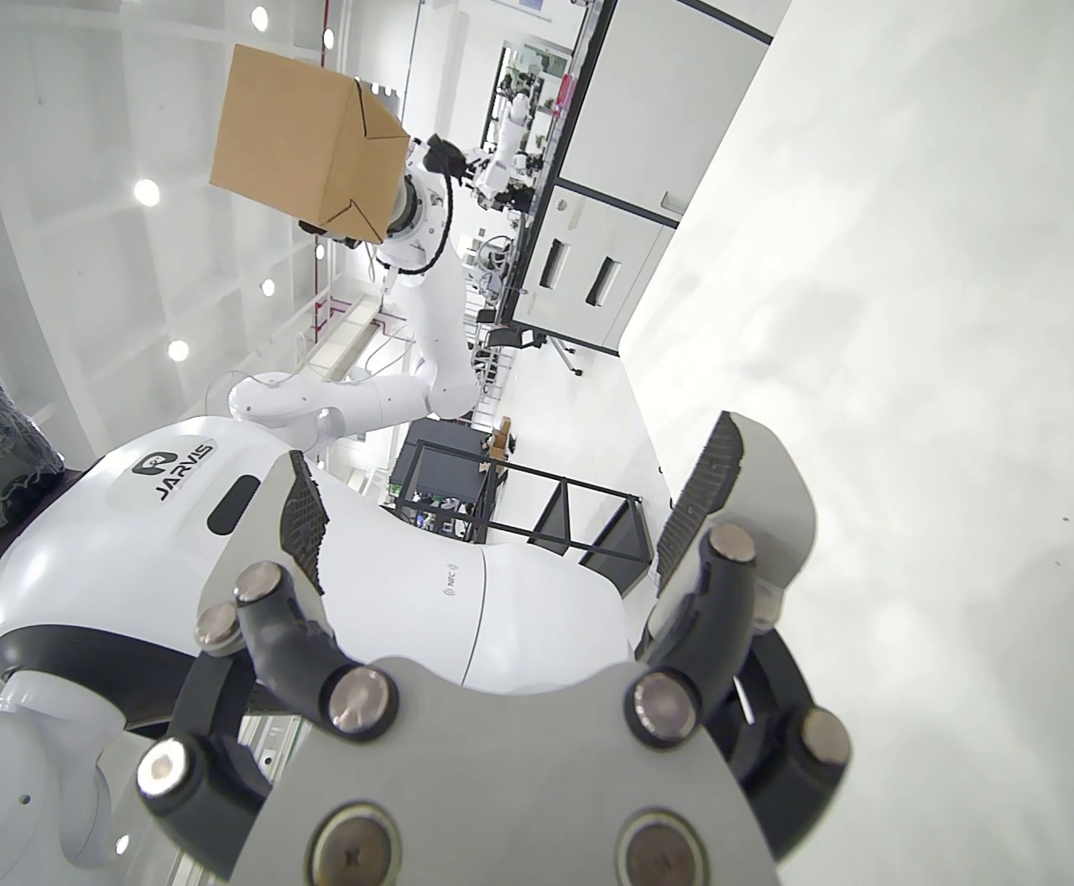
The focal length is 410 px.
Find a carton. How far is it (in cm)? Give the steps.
Position in the image: (306, 138)
Opposite edges: (289, 215), (330, 70)
Size in pixels = √((330 − 289)² + (215 − 70)²) = 151 px
Physical size ≈ 8.2 cm
Depth = focal length × physical size ÷ size in pixels = 410 × 8.2 ÷ 151 = 22.3 cm
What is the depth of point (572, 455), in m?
3.247
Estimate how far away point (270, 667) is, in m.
0.062
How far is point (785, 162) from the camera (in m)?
0.440
